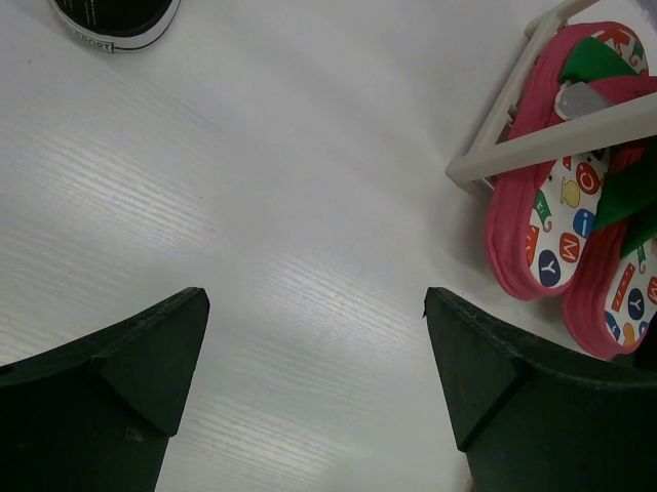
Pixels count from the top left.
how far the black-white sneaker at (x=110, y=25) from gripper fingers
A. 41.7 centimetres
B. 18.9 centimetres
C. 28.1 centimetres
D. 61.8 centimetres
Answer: B
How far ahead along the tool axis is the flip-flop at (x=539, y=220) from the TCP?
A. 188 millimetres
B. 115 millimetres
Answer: B
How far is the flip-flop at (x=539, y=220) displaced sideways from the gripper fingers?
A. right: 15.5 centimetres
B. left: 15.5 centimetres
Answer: A
